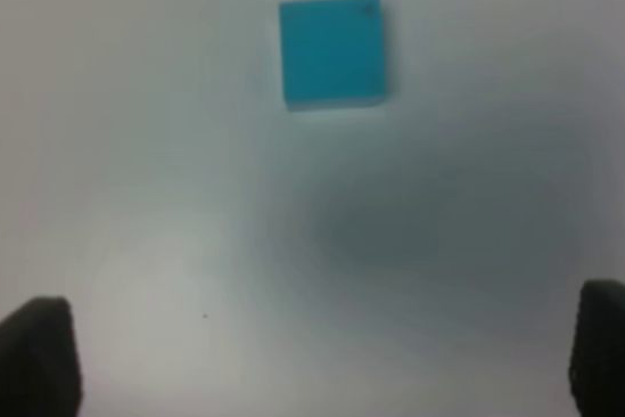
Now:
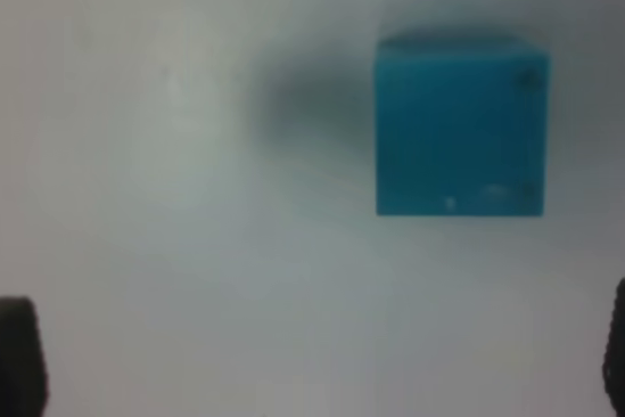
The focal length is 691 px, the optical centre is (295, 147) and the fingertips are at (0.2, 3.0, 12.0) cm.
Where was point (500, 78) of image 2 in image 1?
[352, 10]
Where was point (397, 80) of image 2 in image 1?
[293, 14]
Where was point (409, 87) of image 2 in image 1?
[300, 18]
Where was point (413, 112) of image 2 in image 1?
[304, 32]
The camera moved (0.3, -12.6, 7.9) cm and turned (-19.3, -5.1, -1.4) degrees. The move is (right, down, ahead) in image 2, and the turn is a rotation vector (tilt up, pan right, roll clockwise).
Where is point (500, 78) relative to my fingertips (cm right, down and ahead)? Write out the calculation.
In image 1: (352, 10)
Lens distortion: small
Corrected for the turn = (352, 10) rotated by (19.3, 5.1, 1.4) degrees = (435, -262)
Disparity in y = -262 − 78 = -340 px
Pixels from centre = -262 − 147 = -409 px
Depth = (focal length × move down − pixels from centre × move ahead) / disparity = (691 × (-12.6) − (-409) × 7.9) / (-340) = (-8706.6 − (-3231.1)) / (-340) = -5475.5 / (-340) = 16.1 cm
Right of the camera = (x − centre x) × depth / focal length = (500 − 295) × 16.1 / 691 = 4.8 cm
Down from the camera = (y − centre y) × depth / focal length = (78 − 147) × 16.1 / 691 = -1.6 cm
From the fingertips = (right, down, depth) − fingertips = (4.8, -1.6, 16.1) − (0.2, 3.0, 12.0) = (4.6, -4.6, 4.1) cm
Between the fingers? no
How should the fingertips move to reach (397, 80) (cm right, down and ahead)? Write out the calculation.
In image 1: (293, 14)
Lens distortion: small
Corrected for the turn = (293, 14) rotated by (19.3, 5.1, 1.4) degrees = (366, -256)
Disparity in y = -256 − 80 = -336 px
Pixels from centre = -256 − 147 = -403 px
Depth = (focal length × move down − pixels from centre × move ahead) / disparity = (691 × (-12.6) − (-403) × 7.9) / (-336) = (-8706.6 − (-3183.7)) / (-336) = -5522.9 / (-336) = 16.4 cm
Right of the camera = (x − centre x) × depth / focal length = (397 − 295) × 16.4 / 691 = 2.4 cm
Down from the camera = (y − centre y) × depth / focal length = (80 − 147) × 16.4 / 691 = -1.6 cm
From the fingertips = (right, down, depth) − fingertips = (2.4, -1.6, 16.4) − (0.2, 3.0, 12.0) = (2.2, -4.6, 4.4) cm
Between the fingers? no
